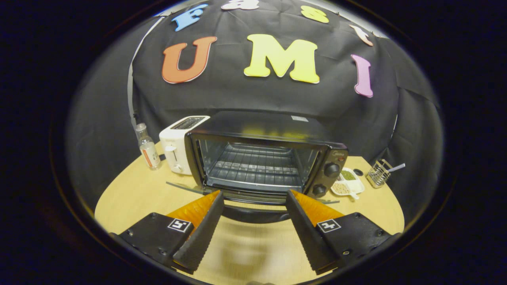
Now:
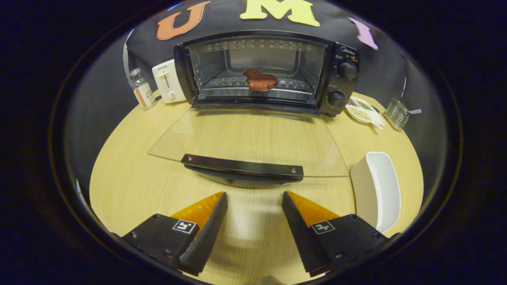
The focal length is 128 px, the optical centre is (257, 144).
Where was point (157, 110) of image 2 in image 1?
[163, 173]
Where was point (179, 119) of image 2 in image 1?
[190, 197]
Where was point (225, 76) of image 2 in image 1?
[227, 158]
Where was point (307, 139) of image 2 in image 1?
[291, 224]
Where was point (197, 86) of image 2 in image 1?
[205, 173]
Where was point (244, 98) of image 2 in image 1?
[245, 190]
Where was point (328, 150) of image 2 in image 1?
hidden
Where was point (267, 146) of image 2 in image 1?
[263, 231]
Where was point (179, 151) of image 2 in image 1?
hidden
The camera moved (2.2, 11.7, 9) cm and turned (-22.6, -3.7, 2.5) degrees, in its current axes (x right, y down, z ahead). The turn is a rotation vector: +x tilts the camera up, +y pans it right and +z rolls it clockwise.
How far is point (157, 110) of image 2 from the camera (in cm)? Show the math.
Match in image 1: (163, 173)
Lens distortion: too large to triangulate
Depth by eye: about 30.8 cm
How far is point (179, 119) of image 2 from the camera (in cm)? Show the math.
Match in image 1: (190, 197)
Lens distortion: too large to triangulate
Depth by eye: about 25.6 cm
